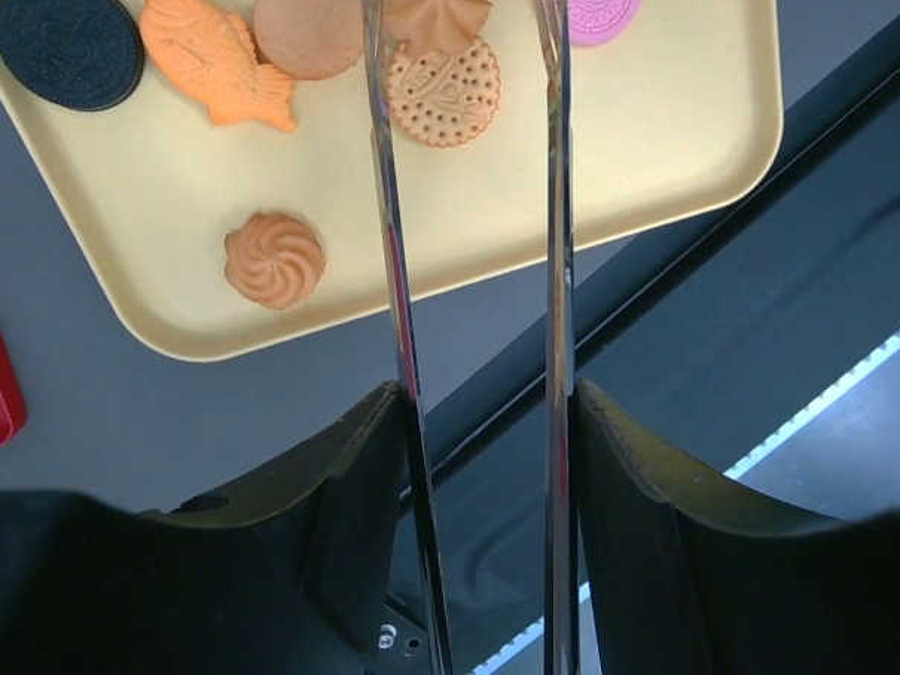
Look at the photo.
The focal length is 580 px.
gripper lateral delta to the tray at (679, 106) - Right: 0.088 m.
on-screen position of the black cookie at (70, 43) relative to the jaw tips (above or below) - Above.
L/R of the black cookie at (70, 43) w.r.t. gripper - Left.
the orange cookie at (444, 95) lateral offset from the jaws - Left: 0.019 m.
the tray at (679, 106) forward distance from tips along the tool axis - 0.166 m.
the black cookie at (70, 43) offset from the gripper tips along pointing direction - 0.127 m.
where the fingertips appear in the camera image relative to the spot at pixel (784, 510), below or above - Above.
